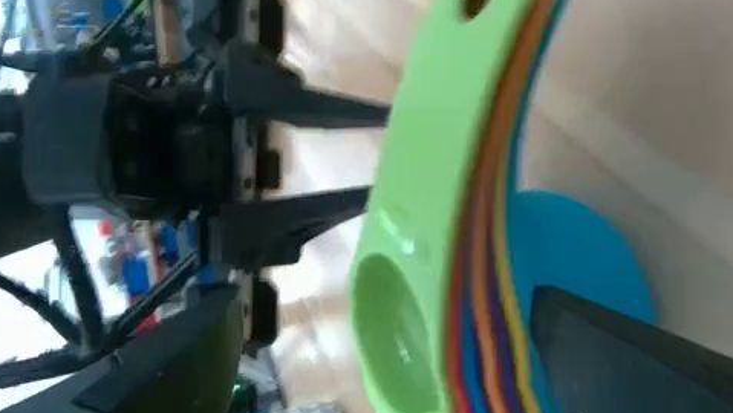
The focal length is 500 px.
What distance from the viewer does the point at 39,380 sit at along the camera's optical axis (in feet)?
2.110

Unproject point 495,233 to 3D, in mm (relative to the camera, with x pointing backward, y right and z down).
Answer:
(-108, 28, 6)

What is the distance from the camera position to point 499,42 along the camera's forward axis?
3.90 inches

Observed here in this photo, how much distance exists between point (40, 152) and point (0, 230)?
0.175 ft

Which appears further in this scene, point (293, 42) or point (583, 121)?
point (293, 42)

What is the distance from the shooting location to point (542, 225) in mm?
137

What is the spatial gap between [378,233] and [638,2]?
0.094m

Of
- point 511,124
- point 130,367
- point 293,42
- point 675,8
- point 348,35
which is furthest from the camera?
point 293,42

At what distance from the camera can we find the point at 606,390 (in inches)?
3.25

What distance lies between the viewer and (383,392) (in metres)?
0.139

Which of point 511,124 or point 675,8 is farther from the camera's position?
point 675,8

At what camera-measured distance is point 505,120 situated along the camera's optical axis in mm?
103

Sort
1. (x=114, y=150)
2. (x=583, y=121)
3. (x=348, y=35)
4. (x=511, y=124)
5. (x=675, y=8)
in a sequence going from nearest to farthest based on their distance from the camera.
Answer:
(x=511, y=124)
(x=675, y=8)
(x=583, y=121)
(x=114, y=150)
(x=348, y=35)

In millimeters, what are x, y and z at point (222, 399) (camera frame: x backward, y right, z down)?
(-89, -27, 36)

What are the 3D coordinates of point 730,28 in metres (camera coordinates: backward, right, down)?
(-0.118, 0.083, -0.041)

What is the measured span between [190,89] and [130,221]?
66mm

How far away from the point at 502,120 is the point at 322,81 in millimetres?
280

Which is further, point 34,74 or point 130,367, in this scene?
point 34,74

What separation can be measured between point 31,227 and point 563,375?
0.219 m

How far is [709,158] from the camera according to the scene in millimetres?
126

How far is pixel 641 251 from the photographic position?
14.5 cm

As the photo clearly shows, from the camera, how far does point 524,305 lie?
118mm

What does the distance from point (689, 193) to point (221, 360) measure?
0.402 feet
